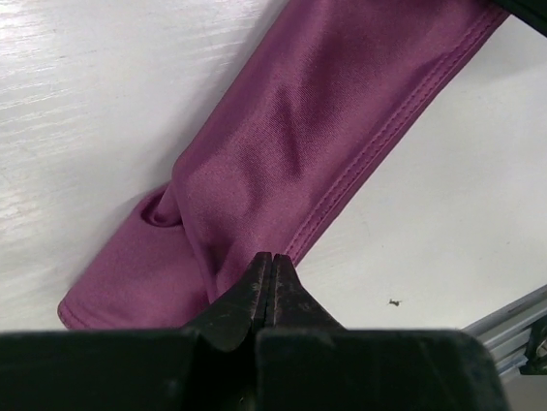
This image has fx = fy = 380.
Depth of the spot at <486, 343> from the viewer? Depth: 13.9 inches.
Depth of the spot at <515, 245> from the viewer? Depth: 12.1 inches.
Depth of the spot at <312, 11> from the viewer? Depth: 6.1 inches.
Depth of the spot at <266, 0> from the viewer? Depth: 6.2 inches.
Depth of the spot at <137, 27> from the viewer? Depth: 5.7 inches.
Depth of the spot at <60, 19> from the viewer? Depth: 5.3 inches.
